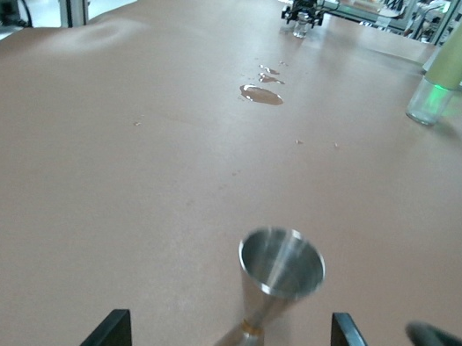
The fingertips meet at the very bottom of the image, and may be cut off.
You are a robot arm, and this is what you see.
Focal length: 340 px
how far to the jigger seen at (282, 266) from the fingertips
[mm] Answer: 52 mm
